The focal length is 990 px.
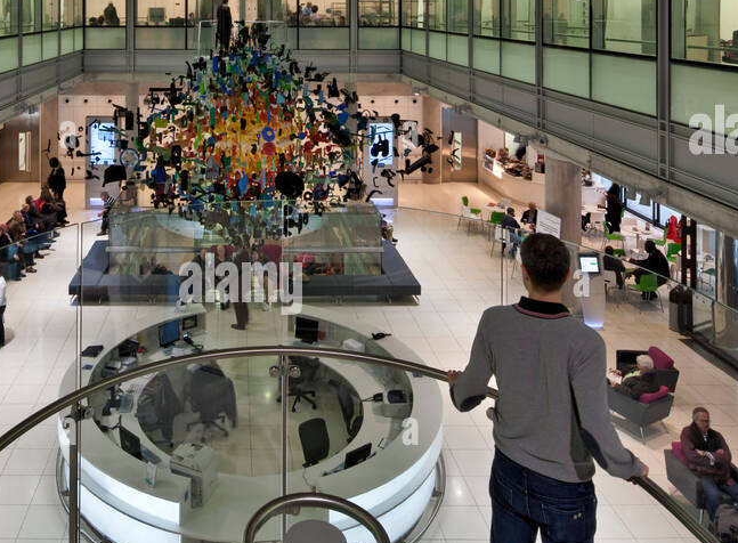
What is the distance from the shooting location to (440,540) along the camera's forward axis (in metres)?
11.0

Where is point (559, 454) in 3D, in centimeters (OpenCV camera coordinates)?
(72, 70, 386)

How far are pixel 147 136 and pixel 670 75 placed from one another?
726 centimetres

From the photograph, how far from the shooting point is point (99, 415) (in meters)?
9.44

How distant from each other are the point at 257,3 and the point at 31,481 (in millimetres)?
29632

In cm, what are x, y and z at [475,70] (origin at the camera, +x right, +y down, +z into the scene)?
(260, -505, 2594)

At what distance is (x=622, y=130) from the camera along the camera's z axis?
1594 centimetres

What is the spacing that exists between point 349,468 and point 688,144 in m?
6.52

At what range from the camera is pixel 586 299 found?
7.39 meters

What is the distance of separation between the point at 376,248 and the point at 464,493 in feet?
16.0

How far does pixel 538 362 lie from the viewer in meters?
3.90

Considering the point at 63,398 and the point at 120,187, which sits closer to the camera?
the point at 63,398

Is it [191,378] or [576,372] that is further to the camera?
[191,378]

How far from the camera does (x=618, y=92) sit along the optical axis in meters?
16.4

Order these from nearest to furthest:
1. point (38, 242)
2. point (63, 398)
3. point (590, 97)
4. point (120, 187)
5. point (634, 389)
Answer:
1. point (63, 398)
2. point (634, 389)
3. point (38, 242)
4. point (590, 97)
5. point (120, 187)

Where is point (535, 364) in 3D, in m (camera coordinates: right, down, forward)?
(0.63, 0.36, 3.91)

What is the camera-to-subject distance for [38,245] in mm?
10491

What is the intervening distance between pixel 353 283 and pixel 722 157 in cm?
485

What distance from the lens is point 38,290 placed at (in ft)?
35.6

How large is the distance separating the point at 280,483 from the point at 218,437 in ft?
6.98

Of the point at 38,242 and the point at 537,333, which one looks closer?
the point at 537,333

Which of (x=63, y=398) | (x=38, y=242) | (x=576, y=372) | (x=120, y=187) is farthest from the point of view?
(x=120, y=187)

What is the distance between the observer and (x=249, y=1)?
38.1 m
